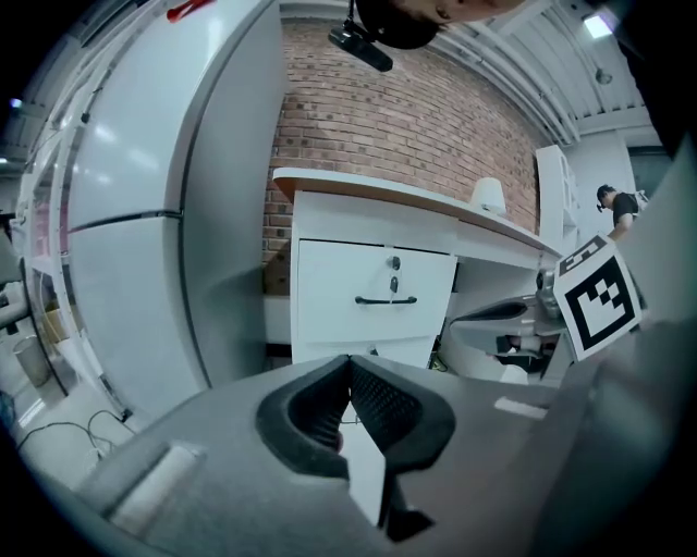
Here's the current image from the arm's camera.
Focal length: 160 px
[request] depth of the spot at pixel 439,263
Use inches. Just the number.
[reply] 11.4
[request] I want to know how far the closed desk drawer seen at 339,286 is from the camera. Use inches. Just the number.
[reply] 10.4
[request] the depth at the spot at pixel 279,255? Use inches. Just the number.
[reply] 30.5
